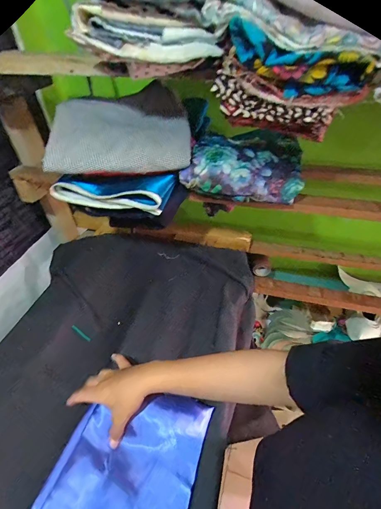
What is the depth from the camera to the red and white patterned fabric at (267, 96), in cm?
39.1
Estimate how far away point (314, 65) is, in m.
0.316
